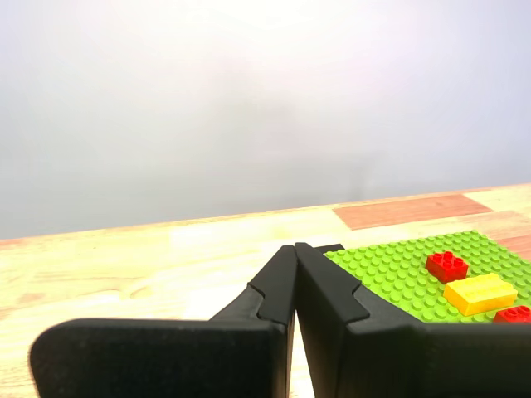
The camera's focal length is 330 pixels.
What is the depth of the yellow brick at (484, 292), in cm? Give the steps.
Physical size ≈ 6.8 cm
Endpoints: (448, 301), (512, 286)
Size in pixels = sqrt((512 - 448)^2 + (301 - 286)^2) = 66 px
Depth = focal length * physical size / size in pixels = 330 * 6.8 / 66 = 34.0 cm
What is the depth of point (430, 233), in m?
0.493
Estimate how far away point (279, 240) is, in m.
0.466
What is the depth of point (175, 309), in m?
0.339
